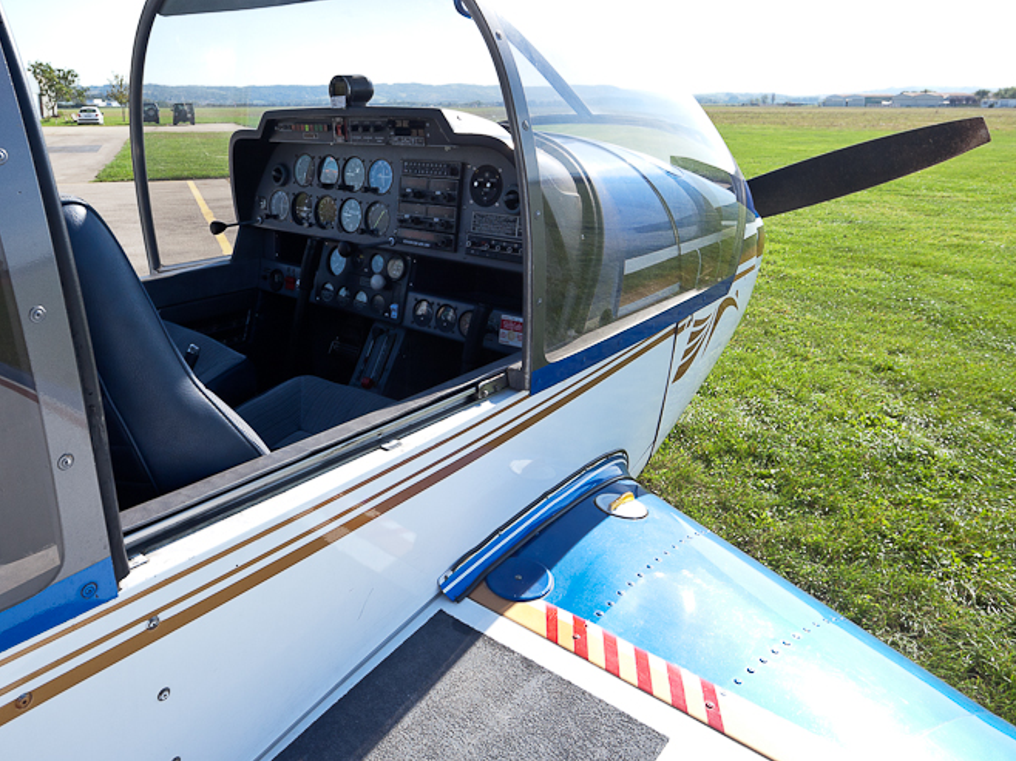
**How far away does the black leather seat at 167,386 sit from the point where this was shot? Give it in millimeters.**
1521 mm

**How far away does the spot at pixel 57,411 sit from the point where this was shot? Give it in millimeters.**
1163 mm

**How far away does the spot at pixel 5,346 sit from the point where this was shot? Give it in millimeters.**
1143 mm

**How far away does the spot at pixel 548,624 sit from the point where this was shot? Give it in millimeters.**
1792 mm

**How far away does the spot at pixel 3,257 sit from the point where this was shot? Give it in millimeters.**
1128 mm

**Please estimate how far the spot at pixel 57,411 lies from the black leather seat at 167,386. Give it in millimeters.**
362 mm

